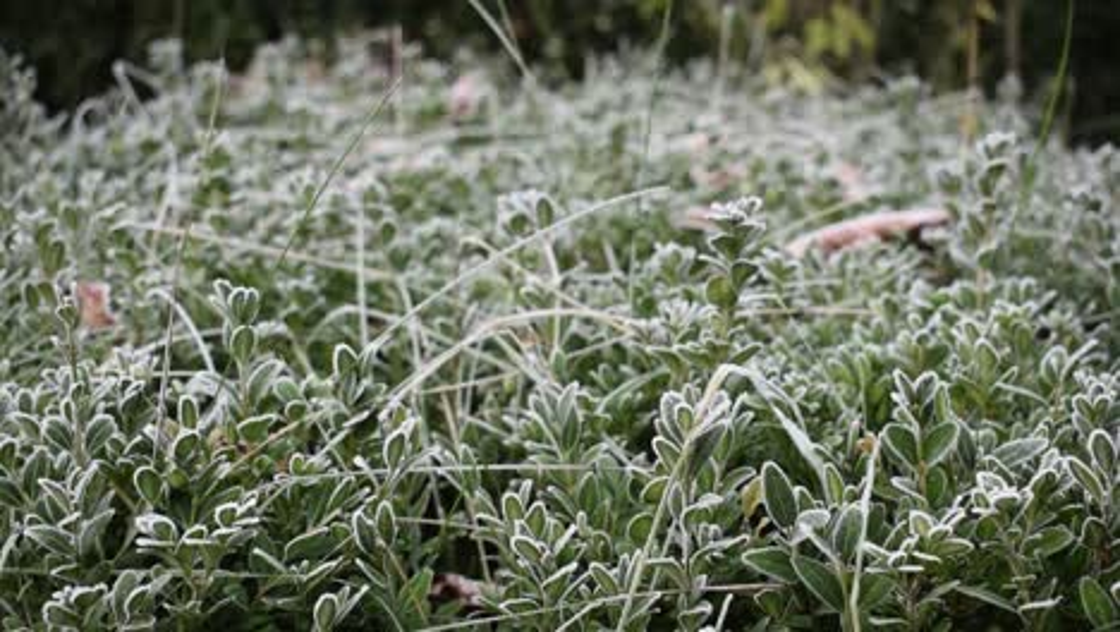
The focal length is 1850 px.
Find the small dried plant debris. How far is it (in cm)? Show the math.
Pixel: (869, 231)
Edges: (786, 247), (948, 214)
Size in pixels = sqrt((948 - 786)**2 + (247 - 214)**2) = 165 px
Real size ~ 7.0 cm
Depth = focal length * real size / size in pixels = 1850 * 7.0 / 165 = 78.5 cm
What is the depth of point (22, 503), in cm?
56.6
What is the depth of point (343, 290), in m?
0.741
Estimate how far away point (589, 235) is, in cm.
77.6
